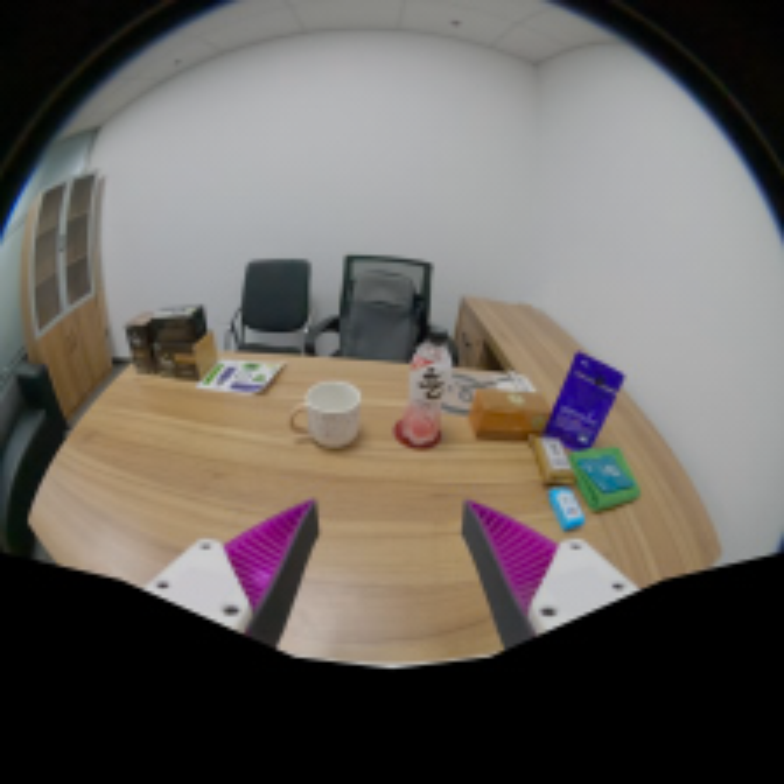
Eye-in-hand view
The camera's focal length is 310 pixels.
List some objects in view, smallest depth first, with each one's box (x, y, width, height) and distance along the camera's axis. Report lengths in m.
small blue packet: [550, 486, 34, 46], 0.421 m
pink drink bottle: [402, 329, 50, 119], 0.452 m
small blue packet: [578, 455, 56, 39], 0.474 m
purple pouch: [546, 354, 77, 94], 0.529 m
orange-brown box: [469, 388, 81, 53], 0.542 m
dark brown box: [150, 304, 56, 39], 0.551 m
white mug: [290, 382, 70, 66], 0.554 m
dark brown box: [126, 312, 32, 62], 0.555 m
dark brown box: [154, 332, 63, 50], 0.600 m
black office chair: [304, 256, 126, 104], 1.287 m
black office chair: [231, 259, 81, 95], 1.466 m

